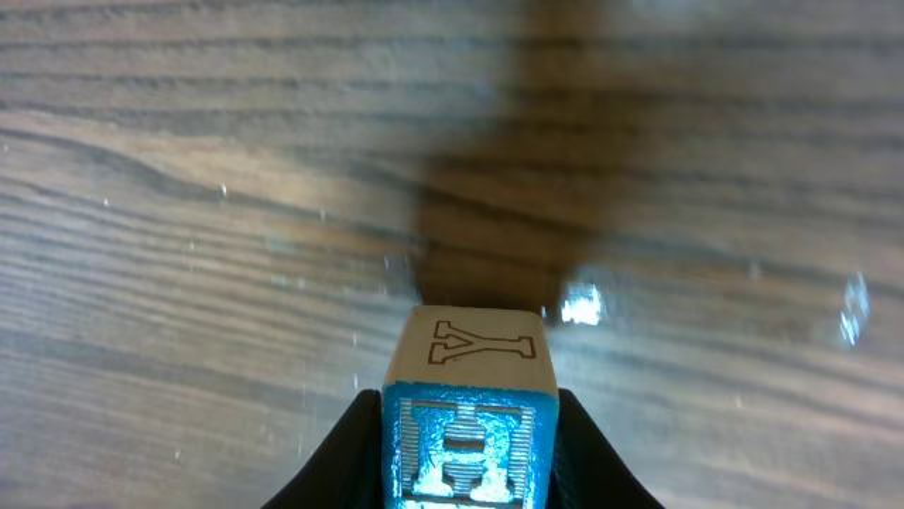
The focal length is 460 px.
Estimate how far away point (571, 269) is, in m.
0.10
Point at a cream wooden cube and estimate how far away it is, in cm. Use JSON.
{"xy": [469, 389], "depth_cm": 7.6}
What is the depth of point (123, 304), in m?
0.13
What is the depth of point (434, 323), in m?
0.10
